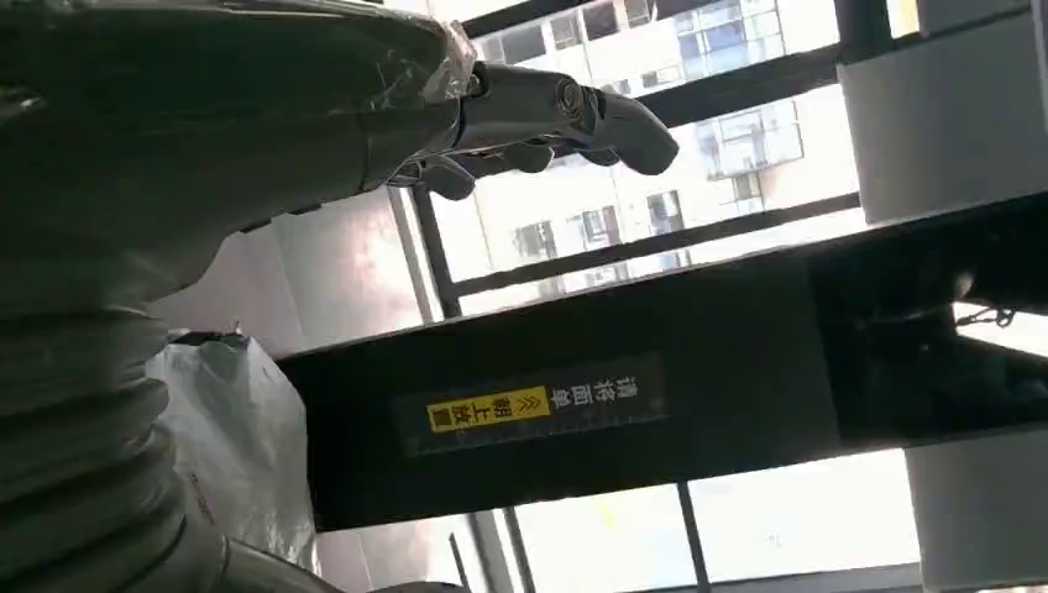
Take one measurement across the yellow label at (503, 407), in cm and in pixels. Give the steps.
Physical span ≈ 9.2 cm
Opposite edges: (428, 420), (548, 400)
Span in the image = √((548 - 428)² + (420 - 400)²) = 122 px
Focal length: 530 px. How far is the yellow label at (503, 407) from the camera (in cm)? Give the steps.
Distance = focal length × physical span / span in the image = 530 × 9.2 / 122 = 40.0 cm
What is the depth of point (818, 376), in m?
0.340
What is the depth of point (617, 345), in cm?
36.3
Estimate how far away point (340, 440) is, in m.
0.411
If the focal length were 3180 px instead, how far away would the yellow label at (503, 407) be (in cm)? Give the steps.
Distance = focal length × physical span / span in the image = 3180 × 9.2 / 122 = 239.8 cm
